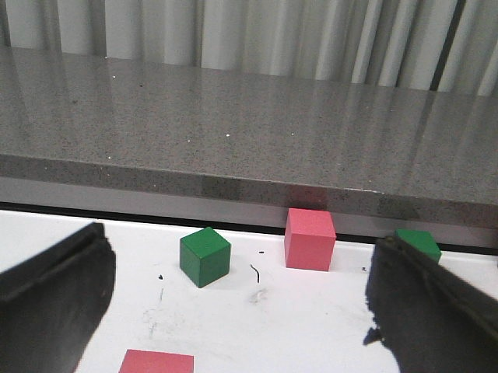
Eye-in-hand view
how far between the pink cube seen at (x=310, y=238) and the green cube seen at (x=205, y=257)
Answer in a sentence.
The straight-line distance between the pink cube seen at (x=310, y=238) and the green cube seen at (x=205, y=257) is 14.0 centimetres.
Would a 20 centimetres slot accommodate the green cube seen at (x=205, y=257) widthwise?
Yes.
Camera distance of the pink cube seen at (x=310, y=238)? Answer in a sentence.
Along the camera's viewing axis, the pink cube seen at (x=310, y=238) is 50.2 centimetres out.
